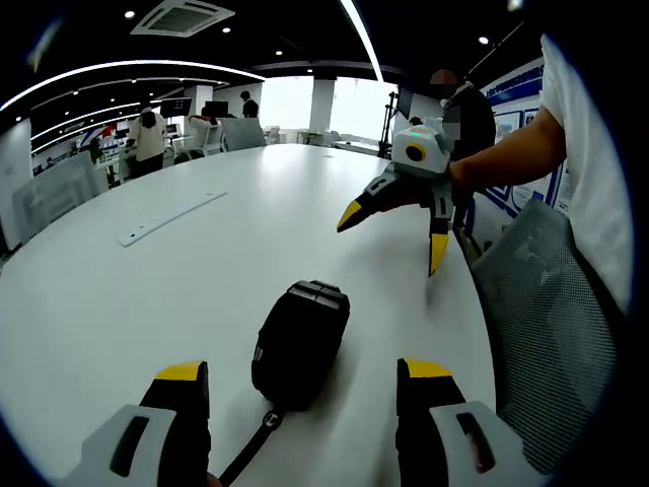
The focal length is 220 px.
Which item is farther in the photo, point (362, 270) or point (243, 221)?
point (243, 221)

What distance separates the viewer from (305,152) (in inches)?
49.84

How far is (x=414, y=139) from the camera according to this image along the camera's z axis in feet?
0.689

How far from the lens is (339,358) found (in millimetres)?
181

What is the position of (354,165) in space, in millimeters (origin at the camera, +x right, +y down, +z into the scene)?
(216, -470, 1017)

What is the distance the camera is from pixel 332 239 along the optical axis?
356 millimetres

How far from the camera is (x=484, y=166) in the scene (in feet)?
0.801

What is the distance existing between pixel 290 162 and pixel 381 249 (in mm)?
726

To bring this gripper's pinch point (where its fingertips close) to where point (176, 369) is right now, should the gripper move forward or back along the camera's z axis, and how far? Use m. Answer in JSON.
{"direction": "back", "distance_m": 0.037}

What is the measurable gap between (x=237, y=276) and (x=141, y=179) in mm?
847

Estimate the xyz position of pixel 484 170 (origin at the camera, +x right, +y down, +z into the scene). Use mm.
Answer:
(283, -142, 247)

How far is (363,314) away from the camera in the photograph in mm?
229

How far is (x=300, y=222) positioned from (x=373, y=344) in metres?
0.266

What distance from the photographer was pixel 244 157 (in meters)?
0.967

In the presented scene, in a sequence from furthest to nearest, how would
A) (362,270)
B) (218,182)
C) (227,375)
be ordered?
(218,182) > (362,270) > (227,375)

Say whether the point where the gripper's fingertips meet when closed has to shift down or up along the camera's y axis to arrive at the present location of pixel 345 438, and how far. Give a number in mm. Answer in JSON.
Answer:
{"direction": "down", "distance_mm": 79}

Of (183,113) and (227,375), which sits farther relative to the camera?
(183,113)

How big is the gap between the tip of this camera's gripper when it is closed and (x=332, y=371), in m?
0.069

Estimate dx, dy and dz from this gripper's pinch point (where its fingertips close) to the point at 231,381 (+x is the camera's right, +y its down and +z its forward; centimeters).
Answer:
(-7.1, 4.6, 3.3)

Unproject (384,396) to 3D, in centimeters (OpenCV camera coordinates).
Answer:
(6.3, 12.0, 15.0)

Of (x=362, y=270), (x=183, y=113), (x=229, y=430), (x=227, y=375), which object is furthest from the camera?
(x=183, y=113)

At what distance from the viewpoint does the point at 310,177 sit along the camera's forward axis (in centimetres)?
70.4

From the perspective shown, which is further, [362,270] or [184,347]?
[362,270]

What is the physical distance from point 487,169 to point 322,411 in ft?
1.310

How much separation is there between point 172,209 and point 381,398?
0.516m

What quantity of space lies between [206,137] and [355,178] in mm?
3217

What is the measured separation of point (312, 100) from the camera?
15.560 ft
